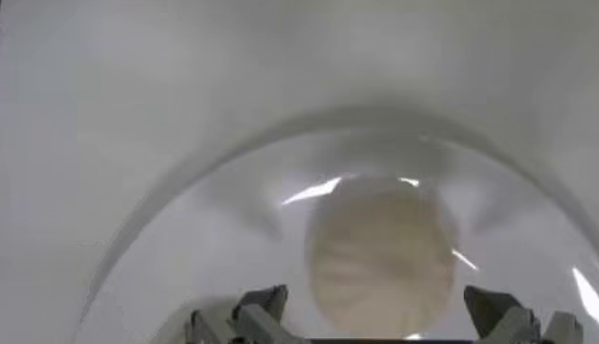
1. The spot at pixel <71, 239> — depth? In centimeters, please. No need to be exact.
28 cm
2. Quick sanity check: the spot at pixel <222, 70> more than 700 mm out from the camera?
No
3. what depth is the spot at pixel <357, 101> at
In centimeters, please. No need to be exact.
29 cm
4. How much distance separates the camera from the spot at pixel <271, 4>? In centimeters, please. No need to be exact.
30 cm
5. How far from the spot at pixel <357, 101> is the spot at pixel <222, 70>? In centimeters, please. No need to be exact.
8 cm
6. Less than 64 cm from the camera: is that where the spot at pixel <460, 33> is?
Yes
